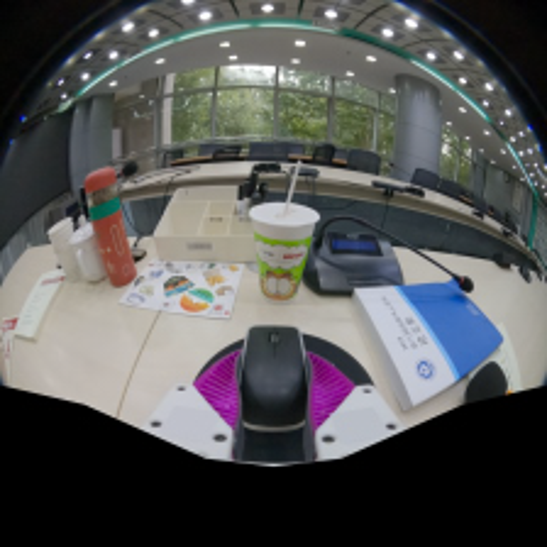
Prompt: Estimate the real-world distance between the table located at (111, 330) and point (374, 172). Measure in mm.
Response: 3231 mm

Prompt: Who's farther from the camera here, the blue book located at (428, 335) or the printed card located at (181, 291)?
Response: the printed card

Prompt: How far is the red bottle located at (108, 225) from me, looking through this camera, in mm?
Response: 273 mm

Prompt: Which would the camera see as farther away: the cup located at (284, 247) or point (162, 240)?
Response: point (162, 240)

